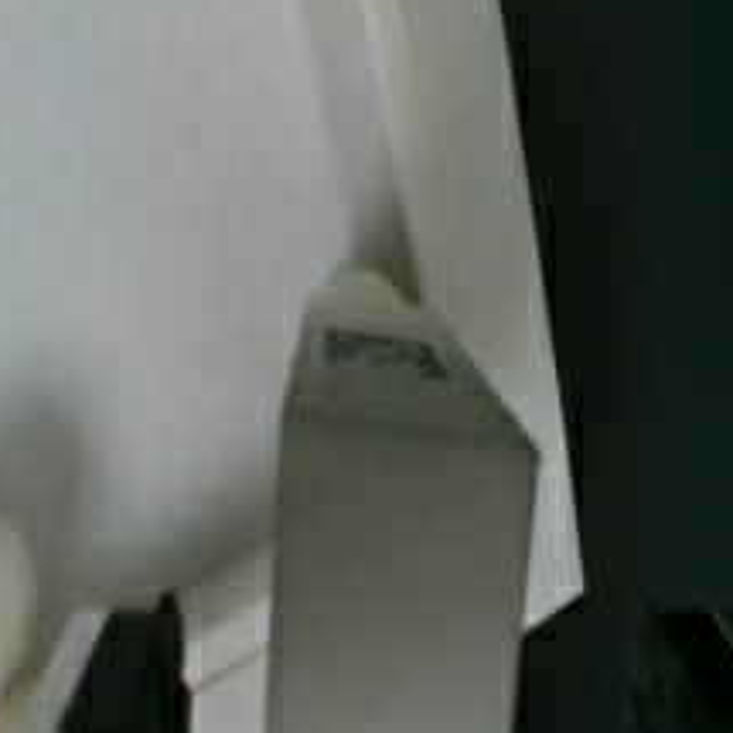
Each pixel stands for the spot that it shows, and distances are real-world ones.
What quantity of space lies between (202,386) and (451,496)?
10.3 cm

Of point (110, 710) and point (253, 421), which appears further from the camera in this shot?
point (253, 421)

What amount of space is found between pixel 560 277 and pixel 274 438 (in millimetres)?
87

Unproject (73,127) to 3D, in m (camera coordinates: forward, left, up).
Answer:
(0.140, 0.076, 0.035)

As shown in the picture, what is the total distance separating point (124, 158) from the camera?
5.59 inches

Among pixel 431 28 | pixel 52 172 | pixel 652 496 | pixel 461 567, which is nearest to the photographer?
pixel 461 567

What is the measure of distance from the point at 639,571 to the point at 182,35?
0.160 m

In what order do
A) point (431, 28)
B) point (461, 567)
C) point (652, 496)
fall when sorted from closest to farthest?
point (461, 567)
point (431, 28)
point (652, 496)

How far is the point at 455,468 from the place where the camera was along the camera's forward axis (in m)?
0.063

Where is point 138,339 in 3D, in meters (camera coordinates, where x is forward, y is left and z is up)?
(0.147, 0.062, 0.004)

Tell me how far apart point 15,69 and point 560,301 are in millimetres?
151

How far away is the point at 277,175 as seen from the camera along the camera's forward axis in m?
0.145

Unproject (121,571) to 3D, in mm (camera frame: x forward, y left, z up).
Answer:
(154, 70, -33)

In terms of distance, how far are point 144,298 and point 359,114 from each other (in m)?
0.064

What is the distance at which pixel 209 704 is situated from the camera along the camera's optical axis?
0.437 feet

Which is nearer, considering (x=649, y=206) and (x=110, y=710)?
(x=110, y=710)

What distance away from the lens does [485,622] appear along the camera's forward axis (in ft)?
0.215

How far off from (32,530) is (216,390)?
56 millimetres

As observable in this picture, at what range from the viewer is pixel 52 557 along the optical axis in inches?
5.99

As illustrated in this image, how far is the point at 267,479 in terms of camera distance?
15.4cm

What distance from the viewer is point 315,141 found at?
145 millimetres

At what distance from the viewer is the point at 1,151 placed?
0.140 m

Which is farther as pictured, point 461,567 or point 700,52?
point 700,52
